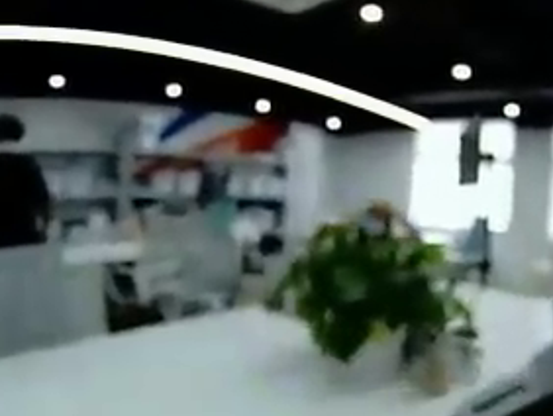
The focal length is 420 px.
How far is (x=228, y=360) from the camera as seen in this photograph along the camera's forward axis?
2.954 ft

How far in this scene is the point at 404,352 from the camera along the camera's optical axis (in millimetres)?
810

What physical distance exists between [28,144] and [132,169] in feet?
4.749

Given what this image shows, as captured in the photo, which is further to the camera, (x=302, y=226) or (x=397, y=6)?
(x=302, y=226)

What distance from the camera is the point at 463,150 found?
2131 millimetres

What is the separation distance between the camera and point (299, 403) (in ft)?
2.234

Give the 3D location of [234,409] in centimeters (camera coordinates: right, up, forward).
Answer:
(-8.1, -33.8, 65.7)

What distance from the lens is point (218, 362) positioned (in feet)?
2.889

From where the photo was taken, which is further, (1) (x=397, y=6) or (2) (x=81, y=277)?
(1) (x=397, y=6)

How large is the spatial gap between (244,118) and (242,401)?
5986 millimetres

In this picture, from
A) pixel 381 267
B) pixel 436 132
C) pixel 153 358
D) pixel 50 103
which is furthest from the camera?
pixel 436 132

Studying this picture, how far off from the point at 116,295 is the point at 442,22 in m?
3.574

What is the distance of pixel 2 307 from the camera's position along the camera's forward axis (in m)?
0.889

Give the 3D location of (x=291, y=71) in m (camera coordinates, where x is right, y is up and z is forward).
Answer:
(0.116, 1.490, 4.389)

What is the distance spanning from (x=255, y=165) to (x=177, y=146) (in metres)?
1.245

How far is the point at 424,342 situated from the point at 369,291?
17.5 cm

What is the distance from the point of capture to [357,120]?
6.733m

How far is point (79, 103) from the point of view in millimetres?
4849

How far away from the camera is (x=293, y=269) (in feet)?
2.708

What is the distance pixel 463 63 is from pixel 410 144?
1945mm

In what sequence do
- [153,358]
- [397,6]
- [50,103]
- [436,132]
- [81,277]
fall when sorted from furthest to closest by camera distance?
[436,132] → [50,103] → [397,6] → [81,277] → [153,358]

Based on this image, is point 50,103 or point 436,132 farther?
point 436,132

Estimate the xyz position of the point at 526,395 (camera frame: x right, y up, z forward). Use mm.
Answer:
(102, -73, 136)
